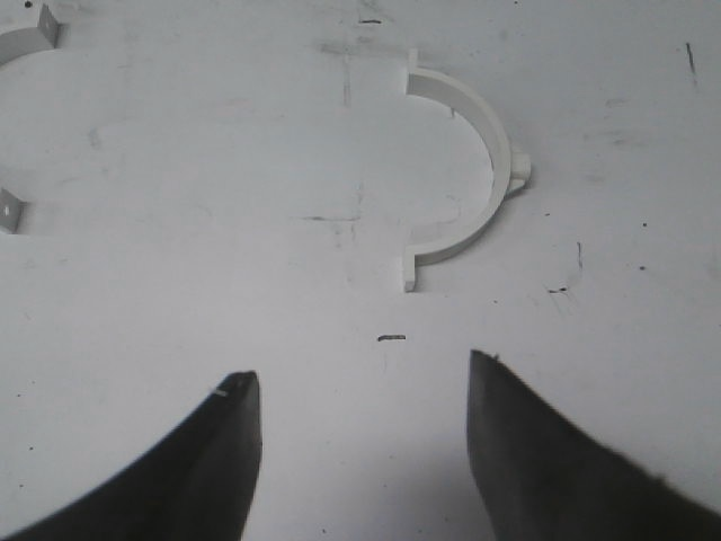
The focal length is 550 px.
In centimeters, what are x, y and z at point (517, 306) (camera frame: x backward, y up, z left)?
(-31.3, -2.7, -9.0)

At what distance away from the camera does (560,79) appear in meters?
0.362

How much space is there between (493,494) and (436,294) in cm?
21.6

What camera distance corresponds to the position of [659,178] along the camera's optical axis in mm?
337

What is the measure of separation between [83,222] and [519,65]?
29.0cm

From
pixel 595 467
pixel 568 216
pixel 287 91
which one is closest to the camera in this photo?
pixel 595 467

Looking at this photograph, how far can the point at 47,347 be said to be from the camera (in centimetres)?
30.6

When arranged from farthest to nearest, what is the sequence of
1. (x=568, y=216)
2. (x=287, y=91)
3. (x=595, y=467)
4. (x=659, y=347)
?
(x=287, y=91) > (x=568, y=216) > (x=659, y=347) > (x=595, y=467)

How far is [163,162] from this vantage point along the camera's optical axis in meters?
0.343

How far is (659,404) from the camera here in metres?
0.295

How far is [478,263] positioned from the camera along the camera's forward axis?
32.2 cm

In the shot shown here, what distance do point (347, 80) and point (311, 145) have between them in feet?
0.175

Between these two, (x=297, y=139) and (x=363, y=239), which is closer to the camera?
(x=363, y=239)

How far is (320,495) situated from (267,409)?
51mm

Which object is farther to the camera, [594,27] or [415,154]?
[594,27]

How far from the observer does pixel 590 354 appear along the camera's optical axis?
0.303m

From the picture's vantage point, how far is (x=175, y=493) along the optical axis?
0.072 meters

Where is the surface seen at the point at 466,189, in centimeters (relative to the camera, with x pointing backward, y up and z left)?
(-33.7, 4.1, -6.7)

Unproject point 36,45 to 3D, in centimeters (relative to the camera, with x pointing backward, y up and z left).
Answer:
(-36.5, 13.8, 20.9)

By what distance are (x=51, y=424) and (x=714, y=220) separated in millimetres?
387

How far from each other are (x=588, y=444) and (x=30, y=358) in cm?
30.8

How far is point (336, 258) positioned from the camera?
32.3 centimetres

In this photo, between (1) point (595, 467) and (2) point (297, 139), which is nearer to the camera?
(1) point (595, 467)
